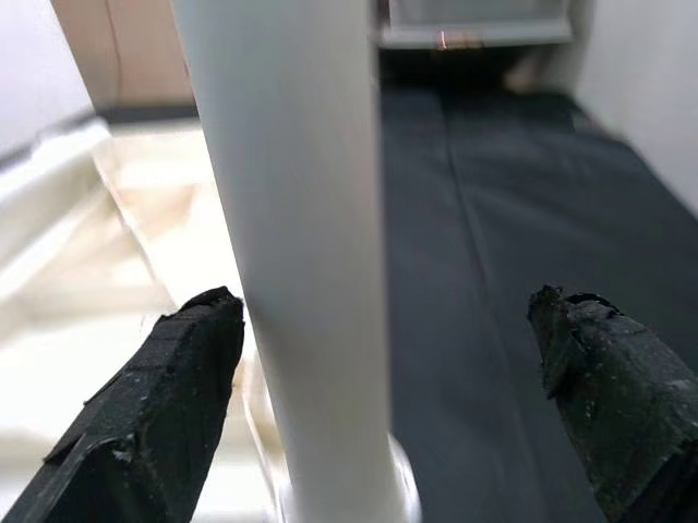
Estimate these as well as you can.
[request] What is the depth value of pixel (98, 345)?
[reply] approx. 28.5 cm
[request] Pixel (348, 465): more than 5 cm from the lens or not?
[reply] yep
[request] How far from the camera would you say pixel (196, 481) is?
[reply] approx. 7.4 cm
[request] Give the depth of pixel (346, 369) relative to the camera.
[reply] approx. 10.0 cm
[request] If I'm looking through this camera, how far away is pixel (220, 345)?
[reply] approx. 8.5 cm
